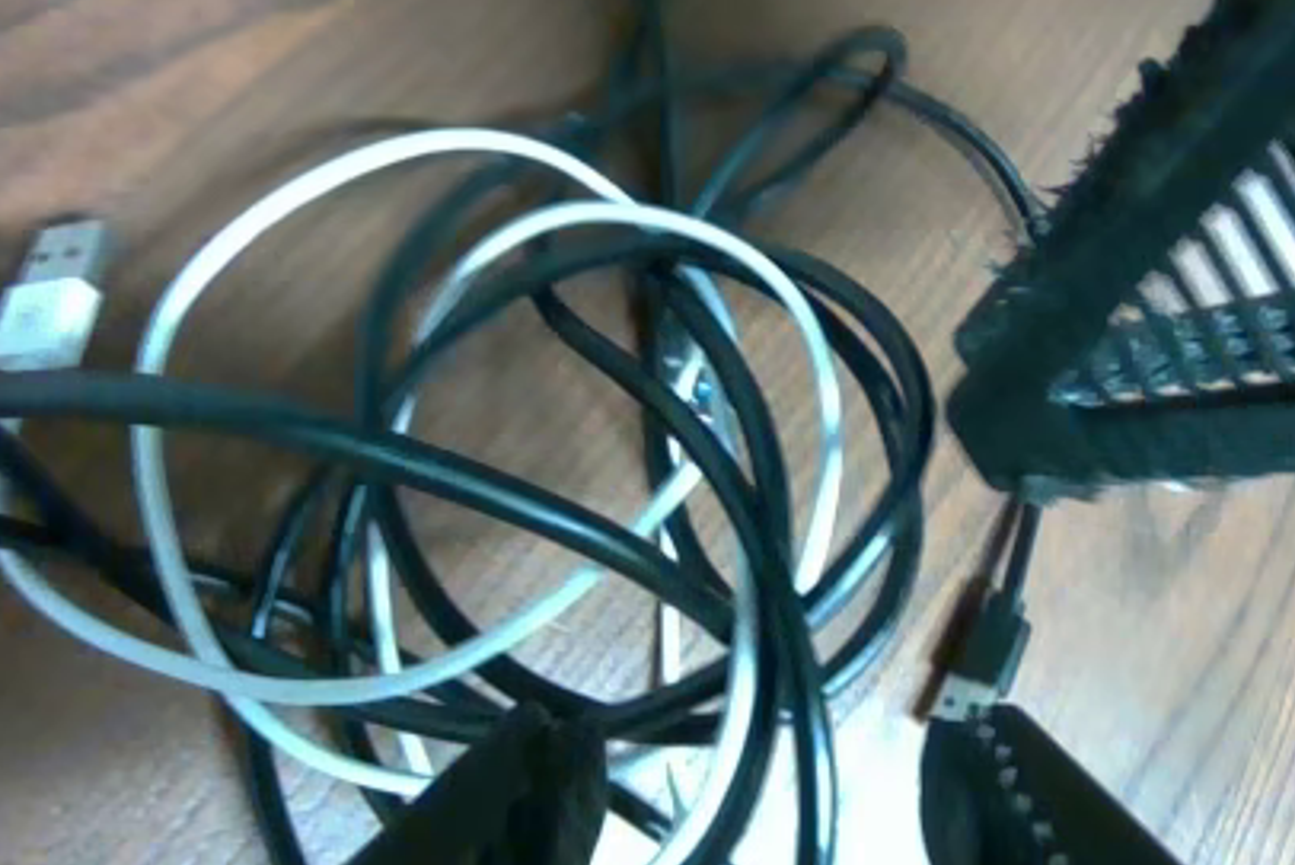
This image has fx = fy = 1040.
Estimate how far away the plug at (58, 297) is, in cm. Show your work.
Actual size ≈ 1.4 cm
Endpoints: (13, 282), (98, 311)
Size in the image = √((98 - 13)² + (311 - 282)²) = 90 px
Distance = focal length · actual size / size in the image = 1040 · 1.4 / 90 = 16.2 cm
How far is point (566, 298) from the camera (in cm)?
21.5
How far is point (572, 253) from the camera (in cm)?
19.5
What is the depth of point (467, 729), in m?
0.172
